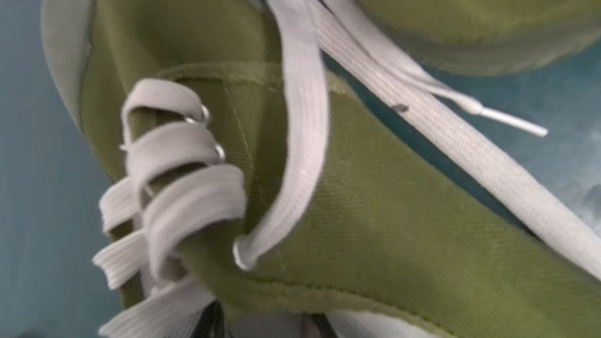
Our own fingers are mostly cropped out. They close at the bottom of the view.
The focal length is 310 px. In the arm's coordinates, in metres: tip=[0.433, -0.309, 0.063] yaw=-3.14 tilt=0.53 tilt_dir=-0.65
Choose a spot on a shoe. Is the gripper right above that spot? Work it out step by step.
Shoe: pixel (484, 324)
Where the gripper would land: (309, 247)
Offset right in the picture ≈ 0.060 m
Offset up in the picture ≈ 0.003 m
Picture right, in the arm's axes = (cos(yaw), sin(yaw)) = (cos(-3.14), sin(-3.14)) = (-1.000, -0.002)
Picture up, in the arm's axes = (-sin(yaw), cos(yaw)) = (0.002, -1.000)
Move = offset right * picture right + offset up * picture up = 0.060 * (-1.000, -0.002) + 0.003 * (0.002, -1.000) = (-0.060, -0.003) m
Target = tip + move = (0.433, -0.309) + (-0.060, -0.003) = (0.373, -0.312) m
Distance to move = sqrt((-0.060)^2 + (-0.003)^2) = 0.060 m
Lined up (within 0.02 m)? 0.060 >= 0.02, so no
